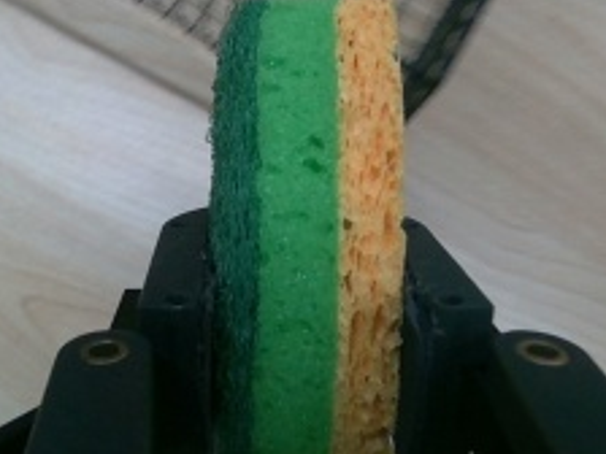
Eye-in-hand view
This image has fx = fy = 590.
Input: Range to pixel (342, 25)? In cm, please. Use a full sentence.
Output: In camera coordinates, pixel (342, 25) has a depth of 8.2 cm.
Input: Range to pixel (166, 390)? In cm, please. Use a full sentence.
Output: From where the picture was taken, pixel (166, 390) is about 7.6 cm away.
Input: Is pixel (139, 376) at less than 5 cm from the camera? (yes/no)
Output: no
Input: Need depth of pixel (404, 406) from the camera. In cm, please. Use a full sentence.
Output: The camera is separated from pixel (404, 406) by 8.2 cm.
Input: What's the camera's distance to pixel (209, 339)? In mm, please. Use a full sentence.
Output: The distance between the lens and pixel (209, 339) is 79 mm.
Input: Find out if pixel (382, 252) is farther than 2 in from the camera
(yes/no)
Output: yes
